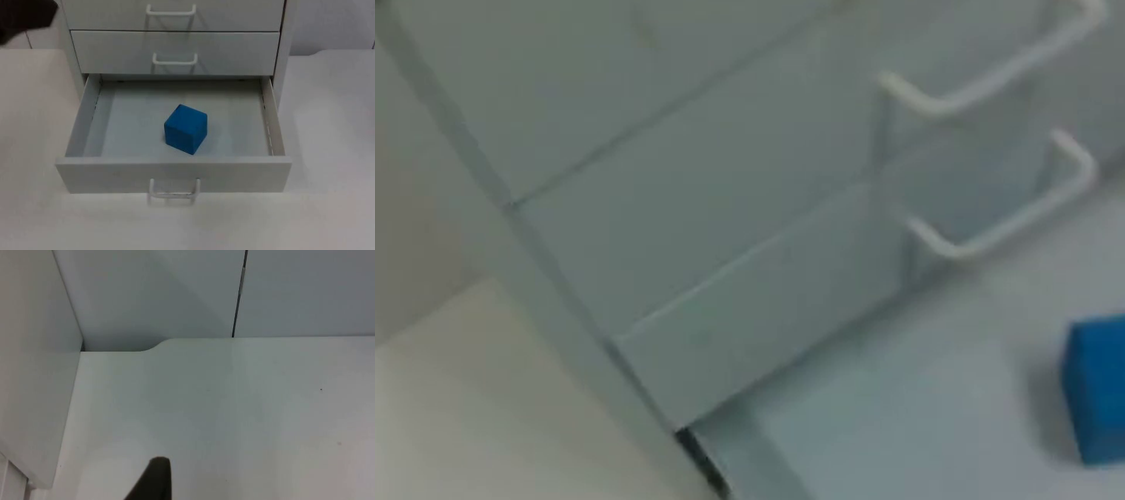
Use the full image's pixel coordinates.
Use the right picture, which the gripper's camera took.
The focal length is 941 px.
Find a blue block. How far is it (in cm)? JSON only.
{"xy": [1107, 389], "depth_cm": 39.2}
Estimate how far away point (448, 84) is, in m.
0.247
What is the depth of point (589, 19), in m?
0.251
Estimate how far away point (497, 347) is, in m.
0.616
